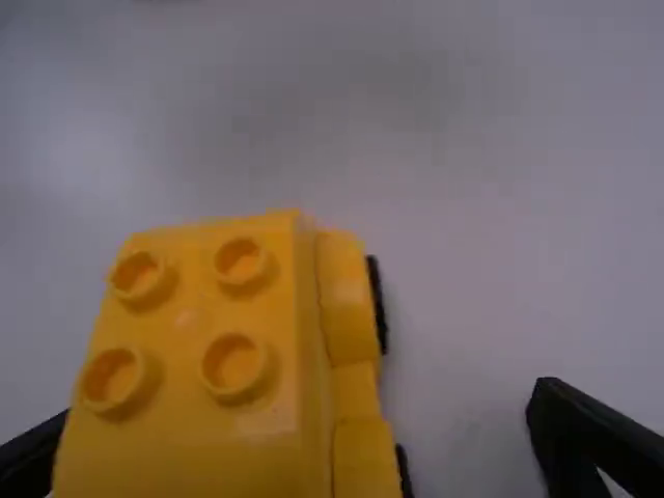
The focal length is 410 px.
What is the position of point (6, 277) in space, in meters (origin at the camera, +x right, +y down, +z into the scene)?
(-0.125, 0.009, 0.154)

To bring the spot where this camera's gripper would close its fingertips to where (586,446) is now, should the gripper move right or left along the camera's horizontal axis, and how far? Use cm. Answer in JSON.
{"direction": "right", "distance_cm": 4.6}

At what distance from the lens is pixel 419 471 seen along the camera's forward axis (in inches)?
3.80

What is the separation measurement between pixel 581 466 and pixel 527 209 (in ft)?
0.27

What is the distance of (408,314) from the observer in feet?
0.40

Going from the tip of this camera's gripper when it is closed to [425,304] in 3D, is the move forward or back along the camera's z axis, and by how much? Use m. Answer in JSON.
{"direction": "forward", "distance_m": 0.027}

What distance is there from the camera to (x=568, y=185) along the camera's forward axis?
0.14 m

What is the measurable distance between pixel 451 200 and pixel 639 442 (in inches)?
3.74

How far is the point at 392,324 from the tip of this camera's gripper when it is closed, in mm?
33

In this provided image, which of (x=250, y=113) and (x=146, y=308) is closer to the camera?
(x=146, y=308)

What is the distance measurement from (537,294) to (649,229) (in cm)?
4.4

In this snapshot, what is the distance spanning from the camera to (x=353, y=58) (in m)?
0.21

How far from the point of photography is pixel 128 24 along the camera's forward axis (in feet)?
0.91

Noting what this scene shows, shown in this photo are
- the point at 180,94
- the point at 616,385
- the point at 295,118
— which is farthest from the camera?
the point at 180,94

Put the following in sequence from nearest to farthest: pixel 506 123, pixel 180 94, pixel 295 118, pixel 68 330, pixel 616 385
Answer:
pixel 616 385
pixel 68 330
pixel 506 123
pixel 295 118
pixel 180 94

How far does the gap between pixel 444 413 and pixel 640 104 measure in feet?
0.48

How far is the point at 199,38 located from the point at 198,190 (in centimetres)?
13.7

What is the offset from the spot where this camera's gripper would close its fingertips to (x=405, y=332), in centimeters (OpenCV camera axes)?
(2.0, -1.2, 2.3)

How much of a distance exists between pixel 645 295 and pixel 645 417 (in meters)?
0.04

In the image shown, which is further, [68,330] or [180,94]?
[180,94]

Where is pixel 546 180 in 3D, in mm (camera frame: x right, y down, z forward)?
(76, -26, 144)

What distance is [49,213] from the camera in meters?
0.17

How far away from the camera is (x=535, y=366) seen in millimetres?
107

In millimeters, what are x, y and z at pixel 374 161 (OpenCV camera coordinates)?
(16, -37, 162)

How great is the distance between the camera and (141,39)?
0.26 meters

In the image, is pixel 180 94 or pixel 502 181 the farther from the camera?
pixel 180 94

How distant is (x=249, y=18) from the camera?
255mm
